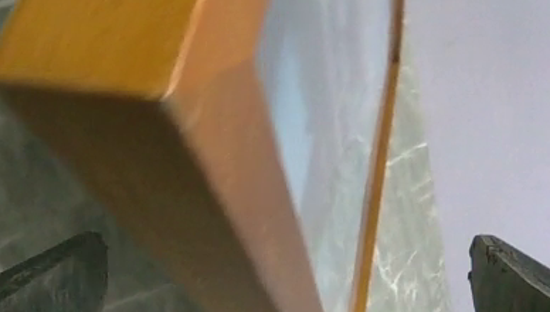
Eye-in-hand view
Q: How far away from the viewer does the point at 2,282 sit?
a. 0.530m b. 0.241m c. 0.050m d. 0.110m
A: d.
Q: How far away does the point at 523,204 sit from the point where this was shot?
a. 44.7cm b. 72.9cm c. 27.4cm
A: b.
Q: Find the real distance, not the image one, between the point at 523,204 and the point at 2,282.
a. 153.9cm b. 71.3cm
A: b.
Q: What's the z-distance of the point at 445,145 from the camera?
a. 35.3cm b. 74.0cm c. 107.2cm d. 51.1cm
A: b.
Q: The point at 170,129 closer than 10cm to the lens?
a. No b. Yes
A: b.
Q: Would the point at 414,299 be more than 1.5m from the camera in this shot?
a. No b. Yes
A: a.
